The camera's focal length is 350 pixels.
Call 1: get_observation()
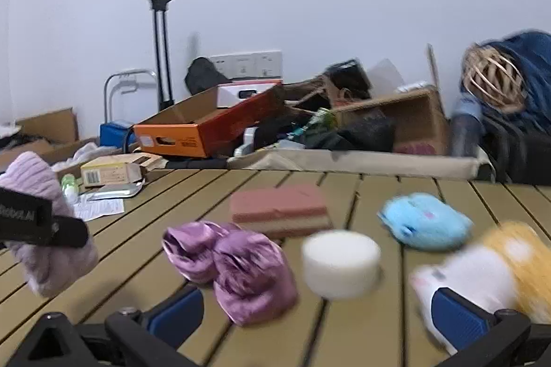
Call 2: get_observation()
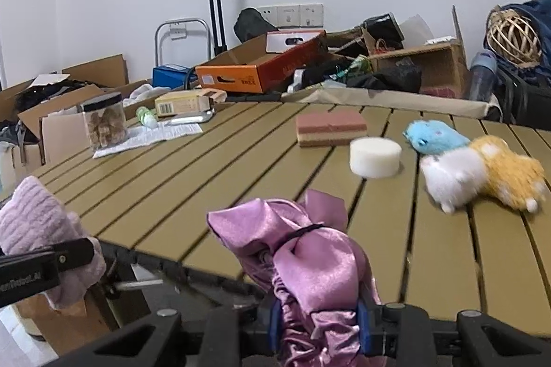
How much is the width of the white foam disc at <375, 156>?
About 2.4 inches
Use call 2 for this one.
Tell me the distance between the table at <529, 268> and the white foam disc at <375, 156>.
About 8.4 inches
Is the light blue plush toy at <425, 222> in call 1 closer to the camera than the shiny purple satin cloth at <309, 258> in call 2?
No
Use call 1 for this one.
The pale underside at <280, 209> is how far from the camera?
About 13.9 inches
